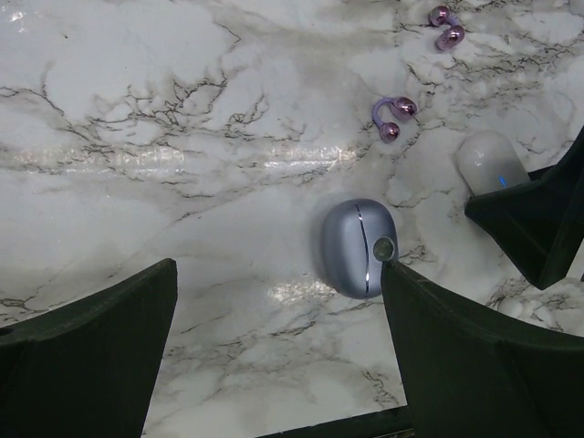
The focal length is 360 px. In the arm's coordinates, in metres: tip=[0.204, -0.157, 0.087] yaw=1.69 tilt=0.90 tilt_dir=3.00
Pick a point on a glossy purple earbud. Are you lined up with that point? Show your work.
Glossy purple earbud: at (441, 15)
Where the gripper would land, going straight down: (246, 251)
Offset right in the image ≈ 0.132 m
Offset up in the image ≈ 0.159 m
Image right, in the arm's axes = (cos(yaw), sin(yaw)) = (cos(1.69), sin(1.69)) = (-0.119, 0.993)
Image up, in the arm's axes = (-sin(yaw), cos(yaw)) = (-0.993, -0.119)
Move = offset right × image right + offset up × image up = 0.132 × (-0.119, 0.993) + 0.159 × (-0.993, -0.119) = (-0.174, 0.112) m
Target = tip + move = (0.204, -0.157) + (-0.174, 0.112) = (0.030, -0.045) m
Distance to move = √((-0.174)² + 0.112²) = 0.207 m
Lined up (within 0.02 m)? 0.207 ≥ 0.02, so no
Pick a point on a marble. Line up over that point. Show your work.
Marble: at (192, 131)
Where the gripper would land, going straight down: (246, 251)
Offset right in the image ≈ -0.033 m
Offset up in the image ≈ 0.071 m
Image right, in the arm's axes = (cos(yaw), sin(yaw)) = (cos(1.69), sin(1.69)) = (-0.119, 0.993)
Image up, in the arm's axes = (-sin(yaw), cos(yaw)) = (-0.993, -0.119)
Move = offset right × image right + offset up × image up = -0.033 × (-0.119, 0.993) + 0.071 × (-0.993, -0.119) = (-0.067, -0.041) m
Target = tip + move = (0.204, -0.157) + (-0.067, -0.041) = (0.137, -0.198) m
Distance to move = √((-0.067)² + (-0.041)²) = 0.079 m
Lined up before the move (within 0.02 m)? 0.079 ≥ 0.02, so no
